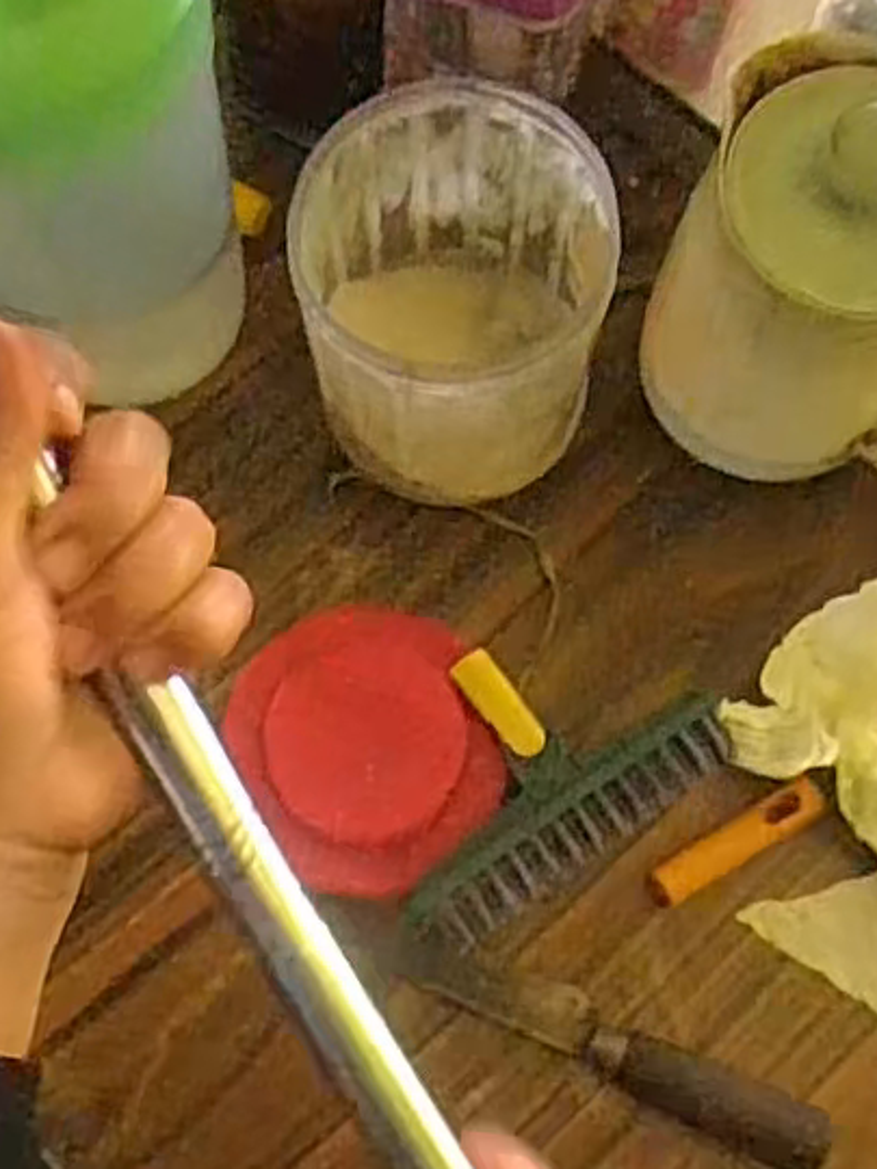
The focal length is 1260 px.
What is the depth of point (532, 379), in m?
0.549
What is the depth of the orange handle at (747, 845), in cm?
60.6
